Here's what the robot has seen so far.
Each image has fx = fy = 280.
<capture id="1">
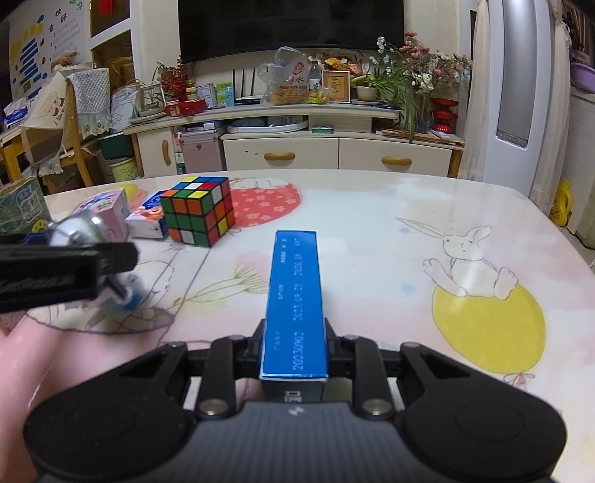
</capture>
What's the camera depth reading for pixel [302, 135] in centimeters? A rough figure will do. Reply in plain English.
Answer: The picture puts pixel [302, 135] at a depth of 106 cm.
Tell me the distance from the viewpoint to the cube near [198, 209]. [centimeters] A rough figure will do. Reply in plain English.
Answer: The camera sees the cube near [198, 209] at a depth of 22 cm.
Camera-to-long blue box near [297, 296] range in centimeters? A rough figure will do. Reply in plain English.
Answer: From the lens, the long blue box near [297, 296] is about 12 cm away.
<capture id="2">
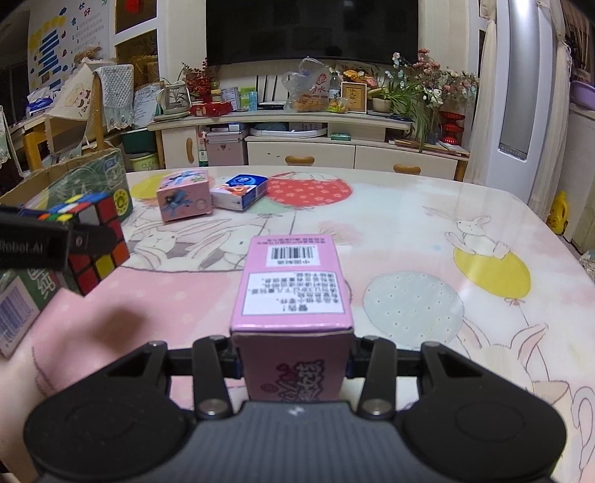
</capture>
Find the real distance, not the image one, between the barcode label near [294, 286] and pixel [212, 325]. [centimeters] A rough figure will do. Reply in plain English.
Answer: Pixel [212, 325] lies at a distance from the barcode label near [294, 286] of about 11 cm.
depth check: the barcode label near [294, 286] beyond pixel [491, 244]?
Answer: No.
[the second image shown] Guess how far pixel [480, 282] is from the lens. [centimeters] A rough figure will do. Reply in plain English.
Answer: The depth of pixel [480, 282] is 23 cm.
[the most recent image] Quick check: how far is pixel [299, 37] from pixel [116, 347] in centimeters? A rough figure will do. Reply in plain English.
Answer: The distance of pixel [299, 37] from pixel [116, 347] is about 148 cm.
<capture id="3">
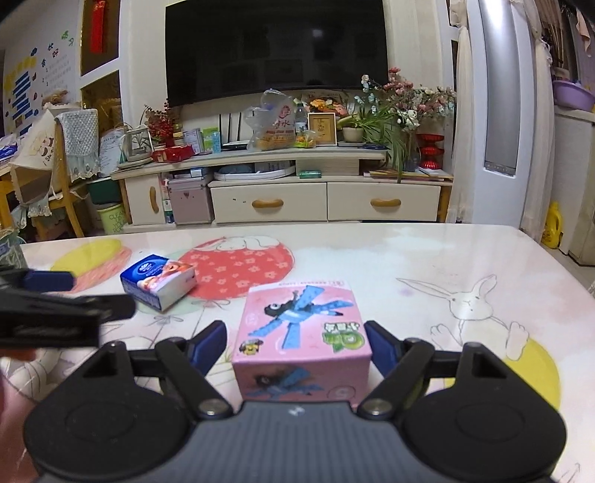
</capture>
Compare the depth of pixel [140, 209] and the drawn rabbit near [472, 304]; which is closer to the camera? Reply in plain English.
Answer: Between pixel [140, 209] and the drawn rabbit near [472, 304], the one more in the foreground is the drawn rabbit near [472, 304].
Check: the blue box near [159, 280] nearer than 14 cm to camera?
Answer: No.
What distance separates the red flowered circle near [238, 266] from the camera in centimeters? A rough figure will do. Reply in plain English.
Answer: From the viewpoint of this photo, the red flowered circle near [238, 266] is 29 cm away.
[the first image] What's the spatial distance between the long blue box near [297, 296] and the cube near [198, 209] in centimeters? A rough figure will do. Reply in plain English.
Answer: Measured in 3D, the distance from the long blue box near [297, 296] to the cube near [198, 209] is 14 cm.
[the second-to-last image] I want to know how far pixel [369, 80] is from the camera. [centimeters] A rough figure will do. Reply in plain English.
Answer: Measured from the camera, pixel [369, 80] is 115 cm away.
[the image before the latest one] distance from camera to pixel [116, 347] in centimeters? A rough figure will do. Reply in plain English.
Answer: The depth of pixel [116, 347] is 17 cm.
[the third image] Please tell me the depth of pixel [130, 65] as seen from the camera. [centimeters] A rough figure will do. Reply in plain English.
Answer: Pixel [130, 65] appears at a camera distance of 108 cm.
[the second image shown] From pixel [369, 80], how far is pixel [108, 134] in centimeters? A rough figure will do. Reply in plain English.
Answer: Measured point to point, pixel [369, 80] and pixel [108, 134] are 146 cm apart.
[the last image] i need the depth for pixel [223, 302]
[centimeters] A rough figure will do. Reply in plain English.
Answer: Pixel [223, 302] sits 24 cm from the camera.
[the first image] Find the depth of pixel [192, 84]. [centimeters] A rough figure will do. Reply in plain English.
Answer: The range from the camera to pixel [192, 84] is 117 cm.
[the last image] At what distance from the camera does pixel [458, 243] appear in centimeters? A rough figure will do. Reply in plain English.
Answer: Looking through the camera, pixel [458, 243] is about 31 cm away.
